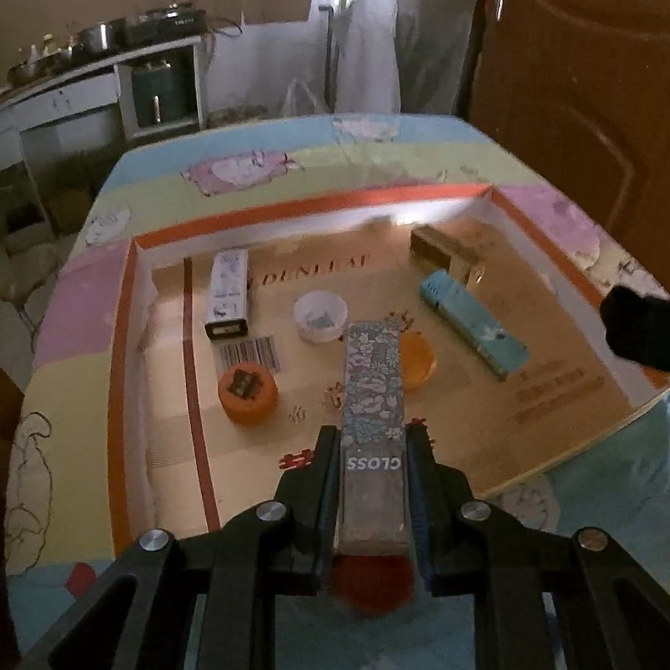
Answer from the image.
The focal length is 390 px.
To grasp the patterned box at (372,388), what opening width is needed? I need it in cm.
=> Around 1.9 centimetres across.
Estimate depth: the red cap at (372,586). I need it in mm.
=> The camera is 134 millimetres from the red cap at (372,586).
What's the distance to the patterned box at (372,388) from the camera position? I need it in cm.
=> 12.5 centimetres.
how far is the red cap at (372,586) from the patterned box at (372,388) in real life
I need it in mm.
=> It comes to 86 millimetres.
